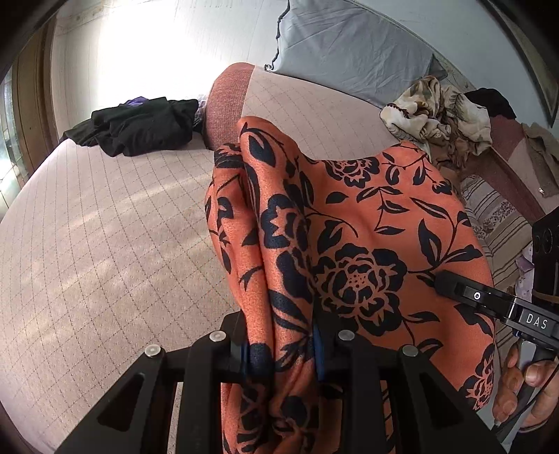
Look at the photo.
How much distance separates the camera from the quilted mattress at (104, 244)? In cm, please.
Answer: 25.4 centimetres
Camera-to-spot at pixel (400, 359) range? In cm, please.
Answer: 6.3 centimetres
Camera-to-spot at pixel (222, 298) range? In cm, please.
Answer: 26.6 centimetres
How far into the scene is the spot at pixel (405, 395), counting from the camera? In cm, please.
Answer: 4.8 centimetres
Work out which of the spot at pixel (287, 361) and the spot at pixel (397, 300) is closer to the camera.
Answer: the spot at pixel (287, 361)
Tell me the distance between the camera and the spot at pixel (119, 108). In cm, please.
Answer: 35.8 centimetres
